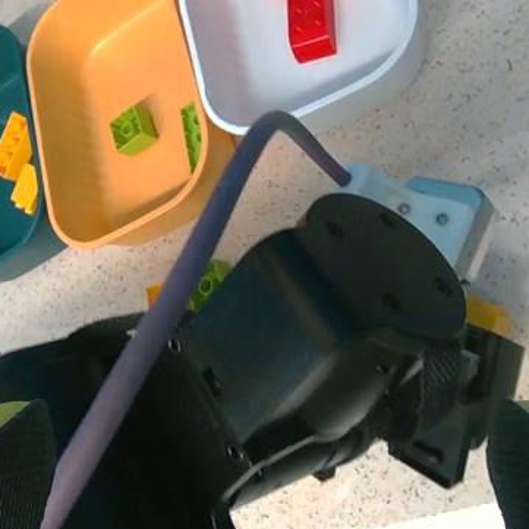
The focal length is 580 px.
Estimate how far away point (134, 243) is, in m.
0.473
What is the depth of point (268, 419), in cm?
15.5
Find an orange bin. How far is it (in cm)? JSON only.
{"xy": [107, 50], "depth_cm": 56.2}
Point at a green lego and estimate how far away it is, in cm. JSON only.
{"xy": [134, 129], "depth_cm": 50.0}
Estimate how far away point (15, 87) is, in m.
0.618
